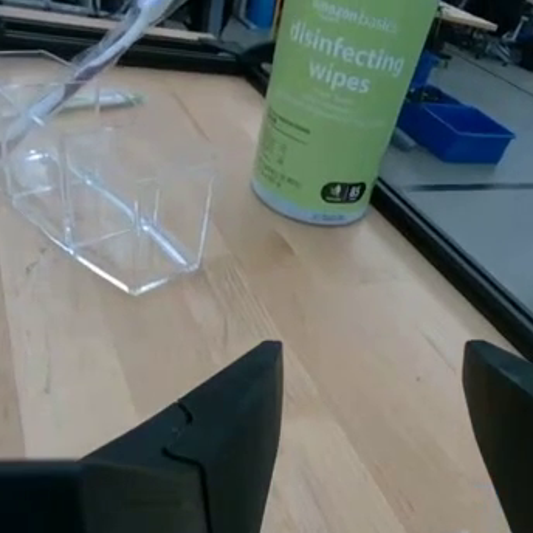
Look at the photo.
With a tolerance of 2 inches, is the gripper pointed at the tall green wipes container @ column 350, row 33? True or false?
False.
How much approach distance remains between the fingertips and the tall green wipes container? Give it in inches.
10.2 inches.
